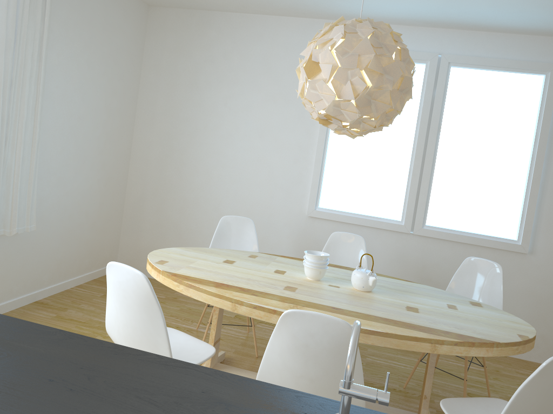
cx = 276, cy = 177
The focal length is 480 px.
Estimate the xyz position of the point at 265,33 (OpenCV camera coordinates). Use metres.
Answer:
(-0.10, -1.35, 4.50)

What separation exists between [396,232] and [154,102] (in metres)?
2.66

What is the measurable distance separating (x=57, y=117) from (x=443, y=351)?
10.4ft

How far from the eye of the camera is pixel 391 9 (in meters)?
3.84

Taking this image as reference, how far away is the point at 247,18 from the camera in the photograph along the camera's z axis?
14.9 ft

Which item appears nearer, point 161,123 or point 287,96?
point 287,96

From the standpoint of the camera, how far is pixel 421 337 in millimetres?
2106

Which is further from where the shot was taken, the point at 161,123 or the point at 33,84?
the point at 161,123

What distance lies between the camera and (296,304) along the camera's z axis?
232cm

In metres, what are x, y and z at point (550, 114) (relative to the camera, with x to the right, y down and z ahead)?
(2.24, -0.52, 3.91)

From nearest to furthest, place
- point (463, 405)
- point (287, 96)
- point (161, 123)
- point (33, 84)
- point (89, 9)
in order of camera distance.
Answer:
1. point (463, 405)
2. point (33, 84)
3. point (89, 9)
4. point (287, 96)
5. point (161, 123)

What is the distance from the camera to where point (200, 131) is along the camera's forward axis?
4670 millimetres

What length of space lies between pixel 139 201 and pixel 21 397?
4.10 metres

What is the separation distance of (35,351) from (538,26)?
13.2ft

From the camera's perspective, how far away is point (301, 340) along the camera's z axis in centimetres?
172

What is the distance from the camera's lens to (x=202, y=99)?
4658 millimetres

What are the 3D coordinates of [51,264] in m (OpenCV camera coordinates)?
(-1.84, 0.72, 3.92)

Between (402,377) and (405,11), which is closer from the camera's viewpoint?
(402,377)

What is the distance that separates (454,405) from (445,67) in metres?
2.88

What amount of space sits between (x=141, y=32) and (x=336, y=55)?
2955 mm

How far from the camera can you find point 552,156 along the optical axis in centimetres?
396

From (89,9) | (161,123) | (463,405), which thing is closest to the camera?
(463,405)

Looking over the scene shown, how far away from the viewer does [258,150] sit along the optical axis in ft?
14.9
